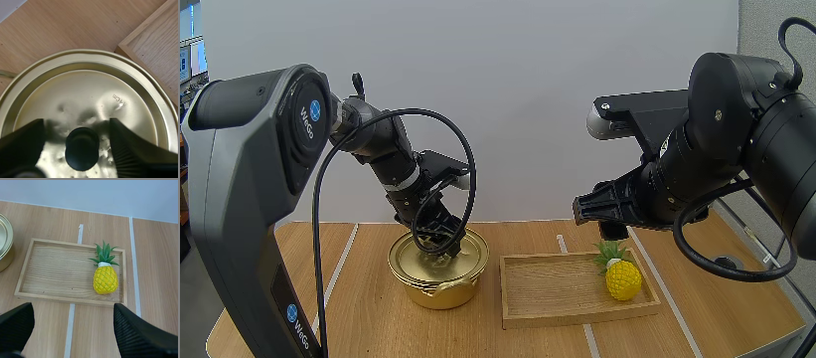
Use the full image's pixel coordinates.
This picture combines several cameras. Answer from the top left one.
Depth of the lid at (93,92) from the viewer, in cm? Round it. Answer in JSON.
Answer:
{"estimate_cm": 13}
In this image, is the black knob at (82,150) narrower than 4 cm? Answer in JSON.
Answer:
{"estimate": true}
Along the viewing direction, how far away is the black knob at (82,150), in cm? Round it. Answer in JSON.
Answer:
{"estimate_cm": 10}
